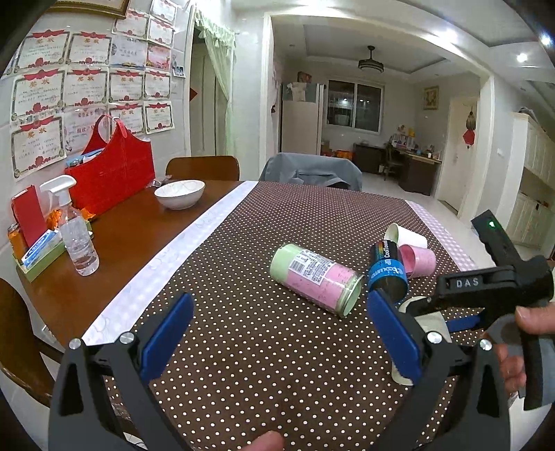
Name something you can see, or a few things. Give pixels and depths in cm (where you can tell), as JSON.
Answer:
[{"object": "red bag", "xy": [111, 170], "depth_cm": 58.9}, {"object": "spray bottle", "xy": [75, 229]}, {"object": "pink cup", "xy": [416, 258], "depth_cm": 32.0}, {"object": "white bowl", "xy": [179, 193]}]

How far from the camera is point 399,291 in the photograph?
0.28 m

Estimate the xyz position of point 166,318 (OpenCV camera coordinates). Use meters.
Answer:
(-0.050, 0.039, 0.081)

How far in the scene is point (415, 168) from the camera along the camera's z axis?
3.18 m

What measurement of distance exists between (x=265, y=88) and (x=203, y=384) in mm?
2499

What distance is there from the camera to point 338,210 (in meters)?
0.62

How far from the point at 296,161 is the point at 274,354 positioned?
950 millimetres

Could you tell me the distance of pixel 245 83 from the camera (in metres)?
1.92

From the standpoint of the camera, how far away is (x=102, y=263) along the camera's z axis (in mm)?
348

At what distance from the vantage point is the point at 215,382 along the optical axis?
18.9 centimetres

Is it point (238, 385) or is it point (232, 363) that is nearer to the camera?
point (238, 385)

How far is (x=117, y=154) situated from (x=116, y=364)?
33.47 inches

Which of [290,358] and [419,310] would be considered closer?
[419,310]

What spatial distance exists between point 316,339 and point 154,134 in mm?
1331

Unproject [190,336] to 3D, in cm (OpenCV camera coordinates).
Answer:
(-11.5, 13.7, 24.0)

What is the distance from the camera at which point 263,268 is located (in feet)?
1.24

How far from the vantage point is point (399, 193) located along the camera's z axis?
325.1 centimetres

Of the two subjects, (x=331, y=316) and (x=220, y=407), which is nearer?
(x=220, y=407)
